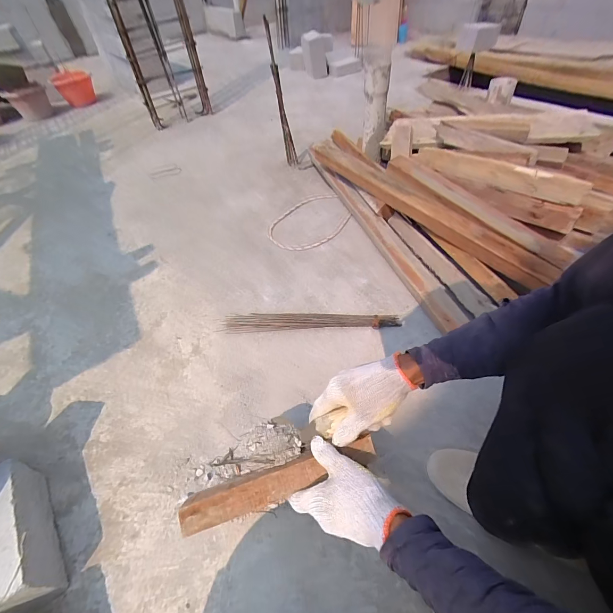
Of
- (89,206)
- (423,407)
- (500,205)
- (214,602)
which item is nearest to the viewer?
(214,602)

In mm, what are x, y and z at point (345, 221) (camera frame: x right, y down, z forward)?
(124, -270, 1017)

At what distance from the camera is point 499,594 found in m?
0.251

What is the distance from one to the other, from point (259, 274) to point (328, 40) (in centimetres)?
160.2

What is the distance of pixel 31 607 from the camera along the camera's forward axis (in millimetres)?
447

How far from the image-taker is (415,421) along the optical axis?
604 mm

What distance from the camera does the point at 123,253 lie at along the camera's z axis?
3.459 ft

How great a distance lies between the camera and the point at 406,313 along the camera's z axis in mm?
778

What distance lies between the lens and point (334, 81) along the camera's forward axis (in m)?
1.864

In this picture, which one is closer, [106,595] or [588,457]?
[588,457]

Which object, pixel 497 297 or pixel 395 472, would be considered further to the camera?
pixel 497 297

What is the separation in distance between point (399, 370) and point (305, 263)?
0.577 meters

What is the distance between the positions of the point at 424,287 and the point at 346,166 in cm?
48.4

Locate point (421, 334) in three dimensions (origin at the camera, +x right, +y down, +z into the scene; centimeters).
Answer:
(26.2, 6.5, 73.2)

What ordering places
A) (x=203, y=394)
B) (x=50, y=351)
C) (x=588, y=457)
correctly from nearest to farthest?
(x=588, y=457) < (x=203, y=394) < (x=50, y=351)

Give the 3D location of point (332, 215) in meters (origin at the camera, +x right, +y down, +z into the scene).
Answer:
(0.087, -0.300, 1.053)

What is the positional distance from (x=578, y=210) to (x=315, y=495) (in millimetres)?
942

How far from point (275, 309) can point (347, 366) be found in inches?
9.43

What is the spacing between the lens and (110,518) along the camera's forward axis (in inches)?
21.36

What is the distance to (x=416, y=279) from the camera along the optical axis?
2.569 feet

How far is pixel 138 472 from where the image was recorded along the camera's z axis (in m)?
0.587

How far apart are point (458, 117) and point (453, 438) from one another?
102.0 cm

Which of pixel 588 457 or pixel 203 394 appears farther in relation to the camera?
pixel 203 394
